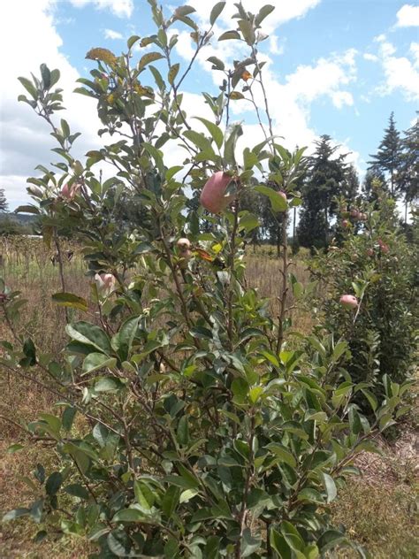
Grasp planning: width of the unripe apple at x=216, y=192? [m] Approx. 0.071 m
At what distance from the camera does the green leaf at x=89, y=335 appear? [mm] Approx. 880 mm
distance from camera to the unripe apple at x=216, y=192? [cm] Approx. 95.6 cm
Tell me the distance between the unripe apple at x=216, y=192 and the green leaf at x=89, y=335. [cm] Approx. 31.9 cm
